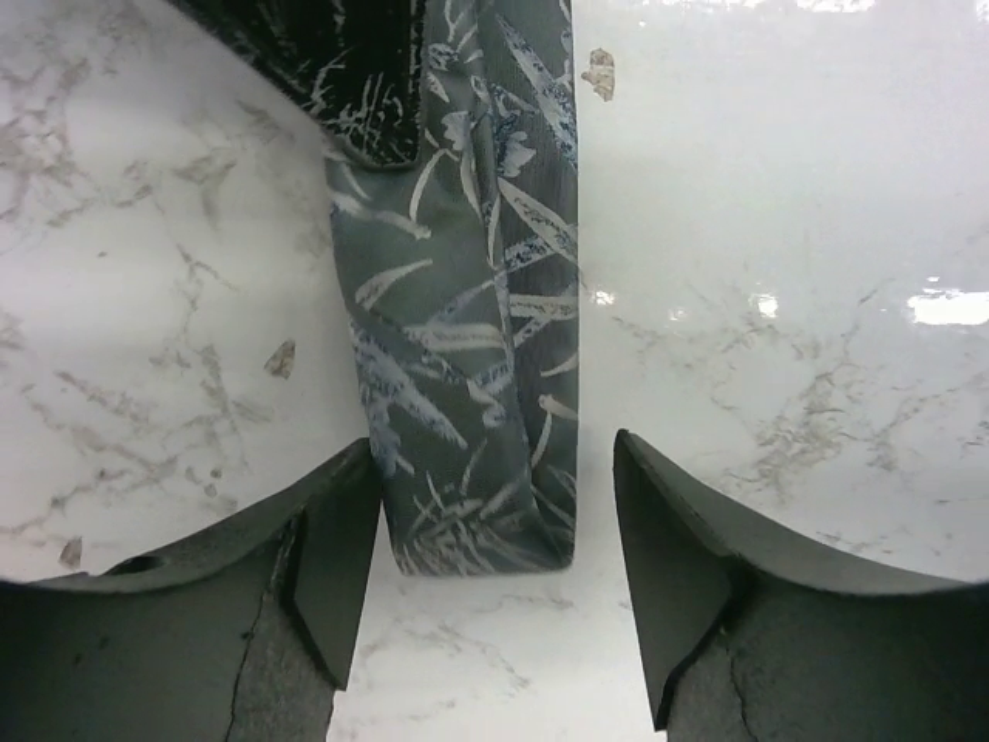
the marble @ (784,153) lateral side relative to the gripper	right
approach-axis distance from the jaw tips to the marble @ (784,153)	5.3 cm
